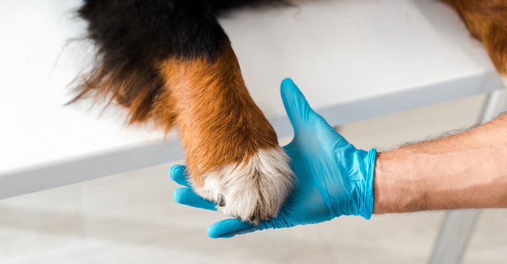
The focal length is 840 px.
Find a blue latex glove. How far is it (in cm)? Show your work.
Location: (314, 174)
Endpoints: (177, 202), (375, 152)
Apparent size = √((375 − 177)² + (202 − 152)²) = 204 px
Real size ≈ 21.6 cm
Depth = focal length × real size / apparent size = 840 × 21.6 / 204 = 88.9 cm
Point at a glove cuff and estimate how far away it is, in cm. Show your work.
Location: (369, 185)
Endpoints: (366, 219), (371, 148)
Apparent size = √((371 − 366)² + (219 − 148)²) = 71 px
Real size ≈ 7.4 cm
Depth = focal length × real size / apparent size = 840 × 7.4 / 71 = 87.5 cm
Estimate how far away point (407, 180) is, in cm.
87.3
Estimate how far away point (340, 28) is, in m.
0.981
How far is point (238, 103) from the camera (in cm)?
87.2
